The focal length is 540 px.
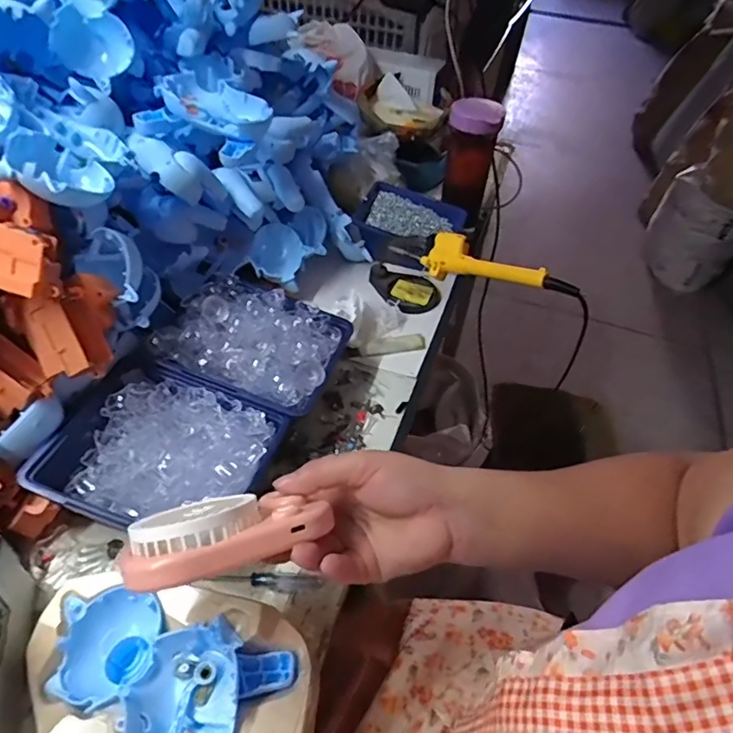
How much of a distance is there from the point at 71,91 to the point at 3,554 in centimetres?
40.1

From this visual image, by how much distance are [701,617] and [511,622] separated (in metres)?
0.289

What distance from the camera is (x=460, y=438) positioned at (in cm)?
96.0

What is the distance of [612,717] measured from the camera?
213 mm

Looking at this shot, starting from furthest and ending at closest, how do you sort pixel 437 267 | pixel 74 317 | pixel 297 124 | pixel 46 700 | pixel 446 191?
pixel 446 191, pixel 297 124, pixel 437 267, pixel 74 317, pixel 46 700

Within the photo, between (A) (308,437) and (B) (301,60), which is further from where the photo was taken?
(B) (301,60)

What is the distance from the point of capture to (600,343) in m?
1.730

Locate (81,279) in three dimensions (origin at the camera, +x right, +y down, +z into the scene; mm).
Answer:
(-234, -71, 439)

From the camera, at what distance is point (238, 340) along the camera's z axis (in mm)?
501

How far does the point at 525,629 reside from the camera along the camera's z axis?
457 mm

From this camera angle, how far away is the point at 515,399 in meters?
1.142

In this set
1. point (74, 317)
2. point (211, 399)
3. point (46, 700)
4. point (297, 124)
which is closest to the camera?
point (46, 700)

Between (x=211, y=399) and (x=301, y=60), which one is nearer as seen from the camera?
(x=211, y=399)

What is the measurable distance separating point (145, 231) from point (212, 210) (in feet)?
0.248

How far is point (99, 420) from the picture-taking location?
46.5 cm

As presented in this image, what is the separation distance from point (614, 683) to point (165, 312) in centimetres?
47.0

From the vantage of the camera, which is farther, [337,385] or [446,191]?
[446,191]

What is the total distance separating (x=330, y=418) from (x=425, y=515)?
23.3 cm

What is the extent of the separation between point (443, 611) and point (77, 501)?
316 millimetres

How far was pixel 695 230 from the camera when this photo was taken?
5.681 feet

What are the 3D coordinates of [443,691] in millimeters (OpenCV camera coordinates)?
(58, 245, 404)

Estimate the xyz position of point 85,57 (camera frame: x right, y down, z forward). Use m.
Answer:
(-0.282, -0.310, 0.539)

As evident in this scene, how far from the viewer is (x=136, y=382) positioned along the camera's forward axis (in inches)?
18.99
